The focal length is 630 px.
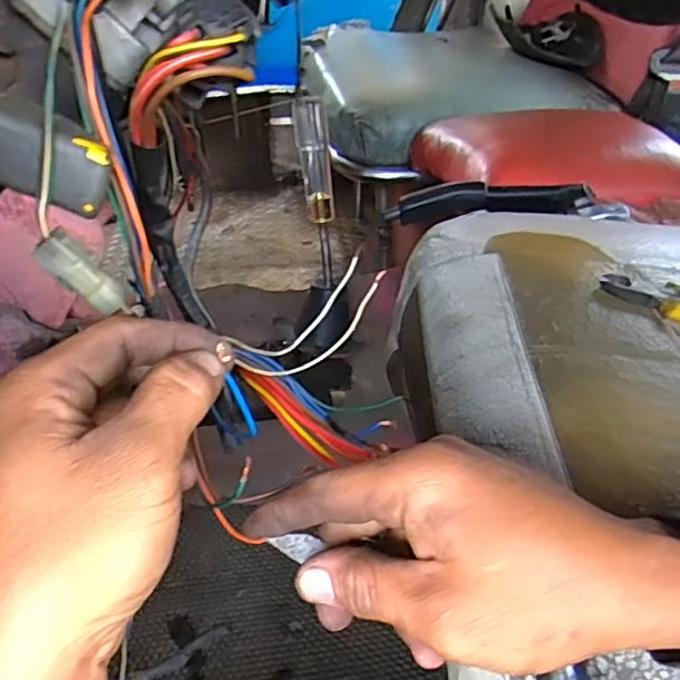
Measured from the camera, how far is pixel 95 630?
0.596 feet

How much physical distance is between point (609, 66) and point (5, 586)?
112.7 cm

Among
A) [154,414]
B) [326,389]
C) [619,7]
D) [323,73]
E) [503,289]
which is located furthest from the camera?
[323,73]

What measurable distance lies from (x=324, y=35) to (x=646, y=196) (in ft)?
2.553

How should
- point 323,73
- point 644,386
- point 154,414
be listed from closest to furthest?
point 154,414, point 644,386, point 323,73

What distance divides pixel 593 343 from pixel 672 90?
2.152 feet

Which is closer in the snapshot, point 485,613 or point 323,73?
point 485,613

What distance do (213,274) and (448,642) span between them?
3.630 feet

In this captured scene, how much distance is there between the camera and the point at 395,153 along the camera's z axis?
3.033 ft

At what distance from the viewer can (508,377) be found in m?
0.402

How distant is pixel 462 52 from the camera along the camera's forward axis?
4.344 feet

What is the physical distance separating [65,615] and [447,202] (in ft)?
1.889

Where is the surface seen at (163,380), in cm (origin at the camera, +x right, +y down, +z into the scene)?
(-5.9, 1.4, 21.3)

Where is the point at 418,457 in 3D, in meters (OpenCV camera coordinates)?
(0.028, 0.042, 0.224)

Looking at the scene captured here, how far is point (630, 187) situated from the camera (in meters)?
0.713

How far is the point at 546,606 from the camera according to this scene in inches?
7.96

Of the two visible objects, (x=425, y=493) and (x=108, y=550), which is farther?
(x=425, y=493)

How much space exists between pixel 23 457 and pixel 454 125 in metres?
0.814

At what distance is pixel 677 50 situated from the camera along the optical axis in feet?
2.932

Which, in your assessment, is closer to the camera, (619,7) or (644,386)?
(619,7)

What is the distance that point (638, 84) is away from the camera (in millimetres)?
931

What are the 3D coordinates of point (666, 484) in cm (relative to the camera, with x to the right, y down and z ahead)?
(16.8, 7.4, 32.6)

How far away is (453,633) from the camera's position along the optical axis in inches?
8.11
